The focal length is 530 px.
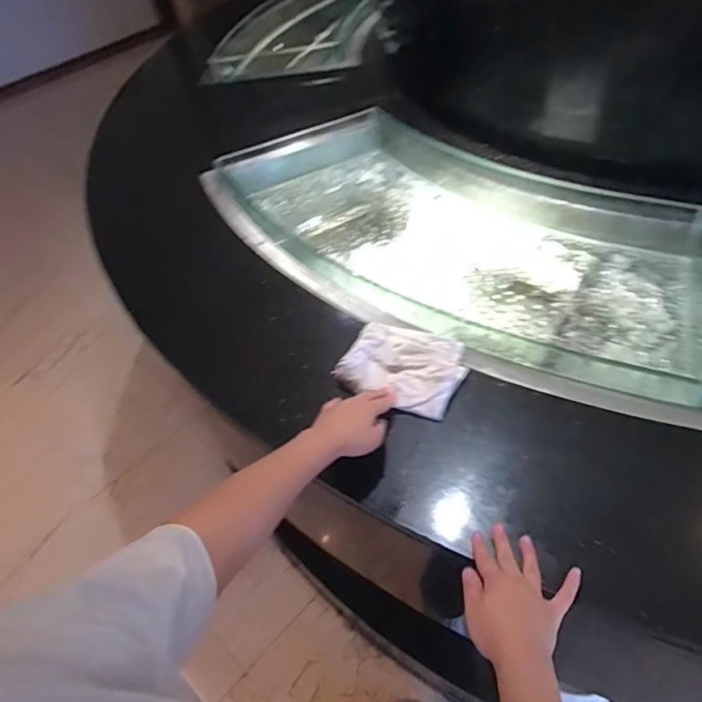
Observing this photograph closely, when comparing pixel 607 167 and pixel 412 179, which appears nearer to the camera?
pixel 607 167

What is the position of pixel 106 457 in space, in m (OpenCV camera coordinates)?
(-0.853, 0.381, 1.958)

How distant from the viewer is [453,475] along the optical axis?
62.4 cm

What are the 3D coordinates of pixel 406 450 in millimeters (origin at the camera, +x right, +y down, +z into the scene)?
(71, 126, 660)

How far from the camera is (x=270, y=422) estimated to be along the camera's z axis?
765 millimetres

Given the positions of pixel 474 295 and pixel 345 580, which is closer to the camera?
pixel 474 295

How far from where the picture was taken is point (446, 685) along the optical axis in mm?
1251

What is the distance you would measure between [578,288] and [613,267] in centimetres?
7.8

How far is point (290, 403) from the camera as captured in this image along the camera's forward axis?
76.4 cm

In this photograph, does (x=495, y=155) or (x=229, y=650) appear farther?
(x=229, y=650)

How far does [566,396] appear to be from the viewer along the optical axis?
69.3 cm

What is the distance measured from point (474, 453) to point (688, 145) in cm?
72.1

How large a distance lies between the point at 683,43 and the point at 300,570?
1.493 meters

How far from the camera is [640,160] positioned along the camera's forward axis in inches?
38.47

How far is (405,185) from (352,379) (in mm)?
645

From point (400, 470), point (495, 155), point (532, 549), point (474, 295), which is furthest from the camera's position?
point (495, 155)

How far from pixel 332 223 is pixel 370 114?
33.4cm

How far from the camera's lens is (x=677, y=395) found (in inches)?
26.66

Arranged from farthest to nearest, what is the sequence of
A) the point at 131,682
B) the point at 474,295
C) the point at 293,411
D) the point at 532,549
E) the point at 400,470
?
1. the point at 474,295
2. the point at 293,411
3. the point at 400,470
4. the point at 532,549
5. the point at 131,682

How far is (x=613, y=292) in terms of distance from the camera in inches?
34.32

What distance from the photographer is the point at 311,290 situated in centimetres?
90.6

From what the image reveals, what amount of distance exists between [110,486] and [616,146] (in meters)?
1.825

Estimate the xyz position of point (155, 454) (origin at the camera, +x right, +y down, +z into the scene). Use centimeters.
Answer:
(-67.6, 36.6, 192.7)
